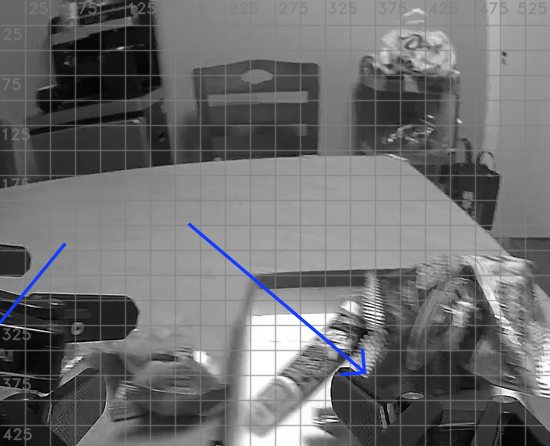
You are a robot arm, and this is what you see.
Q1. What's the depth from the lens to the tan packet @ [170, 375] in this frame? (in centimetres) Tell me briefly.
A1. The camera is separated from the tan packet @ [170, 375] by 21.3cm.

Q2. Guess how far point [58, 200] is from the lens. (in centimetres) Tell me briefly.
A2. The z-distance from the camera to point [58, 200] is 61.9cm.

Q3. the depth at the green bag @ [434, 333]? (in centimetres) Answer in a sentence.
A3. Looking through the camera, the green bag @ [434, 333] is about 21.5cm away.

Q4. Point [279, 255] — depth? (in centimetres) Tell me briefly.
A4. Along the camera's viewing axis, point [279, 255] is 41.8cm out.

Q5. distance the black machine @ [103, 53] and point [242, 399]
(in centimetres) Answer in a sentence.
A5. Point [242, 399] lies at a distance from the black machine @ [103, 53] of about 134.8cm.

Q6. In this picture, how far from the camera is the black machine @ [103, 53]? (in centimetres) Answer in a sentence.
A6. The camera sees the black machine @ [103, 53] at a depth of 125.2cm.

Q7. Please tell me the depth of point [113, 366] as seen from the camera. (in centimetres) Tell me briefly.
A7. Point [113, 366] sits 26.9cm from the camera.

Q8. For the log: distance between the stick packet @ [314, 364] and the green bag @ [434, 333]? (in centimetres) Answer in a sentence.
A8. The real-world distance between the stick packet @ [314, 364] and the green bag @ [434, 333] is approximately 7.7cm.

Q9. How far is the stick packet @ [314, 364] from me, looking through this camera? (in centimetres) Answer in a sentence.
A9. The range from the camera to the stick packet @ [314, 364] is 24.8cm.

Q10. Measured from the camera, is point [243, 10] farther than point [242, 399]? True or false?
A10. True.

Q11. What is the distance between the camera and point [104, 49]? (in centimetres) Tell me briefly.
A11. From the viewpoint of this photo, point [104, 49] is 129.9cm away.

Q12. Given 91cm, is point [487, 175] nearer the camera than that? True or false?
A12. False.

